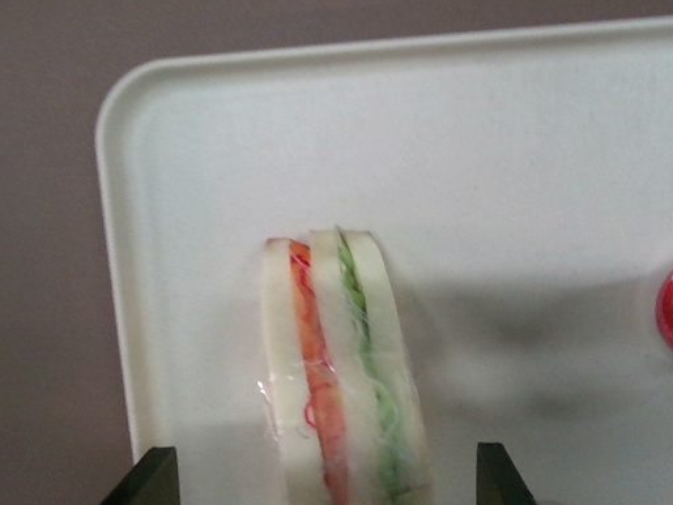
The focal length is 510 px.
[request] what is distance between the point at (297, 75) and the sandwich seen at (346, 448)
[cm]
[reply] 15.1 centimeters.
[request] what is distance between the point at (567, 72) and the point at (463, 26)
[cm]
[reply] 4.7 centimeters.
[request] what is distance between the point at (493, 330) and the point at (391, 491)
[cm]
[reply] 9.5 centimeters.
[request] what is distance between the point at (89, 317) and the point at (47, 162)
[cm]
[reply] 7.2 centimeters.
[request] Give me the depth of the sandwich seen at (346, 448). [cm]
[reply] 14.7 centimeters.
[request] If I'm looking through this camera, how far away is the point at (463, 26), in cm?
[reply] 21.0 centimeters.
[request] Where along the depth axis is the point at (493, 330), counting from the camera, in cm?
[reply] 21.6 centimeters.
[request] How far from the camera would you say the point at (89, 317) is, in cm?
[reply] 23.6 centimeters.
